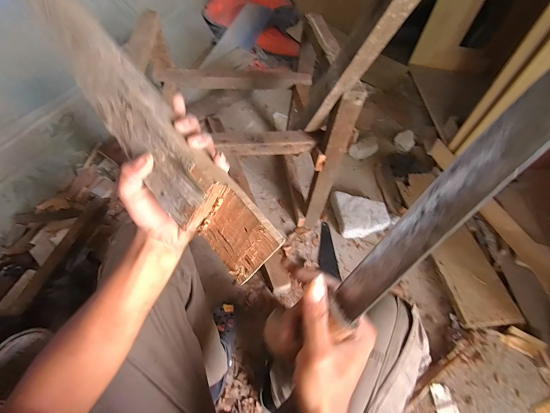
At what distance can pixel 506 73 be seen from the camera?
3.486ft

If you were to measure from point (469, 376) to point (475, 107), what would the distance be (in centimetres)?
104.7

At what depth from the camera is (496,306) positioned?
0.86 m

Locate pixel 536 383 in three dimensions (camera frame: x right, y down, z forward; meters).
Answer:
(0.769, 0.519, 0.807)

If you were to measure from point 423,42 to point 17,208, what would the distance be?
7.593 ft

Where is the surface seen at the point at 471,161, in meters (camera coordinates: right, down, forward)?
(0.119, -0.027, 0.166)

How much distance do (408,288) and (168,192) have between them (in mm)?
945

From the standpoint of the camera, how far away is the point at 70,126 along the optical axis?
3.814 feet

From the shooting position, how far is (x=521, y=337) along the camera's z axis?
32.70 inches

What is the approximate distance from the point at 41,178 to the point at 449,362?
1.48m

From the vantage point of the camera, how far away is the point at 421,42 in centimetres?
180.6

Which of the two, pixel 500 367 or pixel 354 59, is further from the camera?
pixel 500 367

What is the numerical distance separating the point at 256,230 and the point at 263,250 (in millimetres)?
18

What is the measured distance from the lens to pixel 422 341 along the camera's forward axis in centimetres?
37.7

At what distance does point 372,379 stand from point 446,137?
1405mm

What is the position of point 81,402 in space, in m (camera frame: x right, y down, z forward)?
(-0.215, 0.218, 0.306)

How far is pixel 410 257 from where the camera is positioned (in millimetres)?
193

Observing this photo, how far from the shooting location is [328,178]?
0.89 meters

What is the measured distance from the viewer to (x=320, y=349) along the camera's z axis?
0.729 feet

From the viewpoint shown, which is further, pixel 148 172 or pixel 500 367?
pixel 500 367

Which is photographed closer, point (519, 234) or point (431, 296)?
point (431, 296)

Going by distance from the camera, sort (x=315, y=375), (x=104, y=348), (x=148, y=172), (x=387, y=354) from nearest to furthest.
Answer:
(x=315, y=375) → (x=148, y=172) → (x=104, y=348) → (x=387, y=354)

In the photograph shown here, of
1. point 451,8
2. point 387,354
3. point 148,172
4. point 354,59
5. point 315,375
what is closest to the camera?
point 315,375
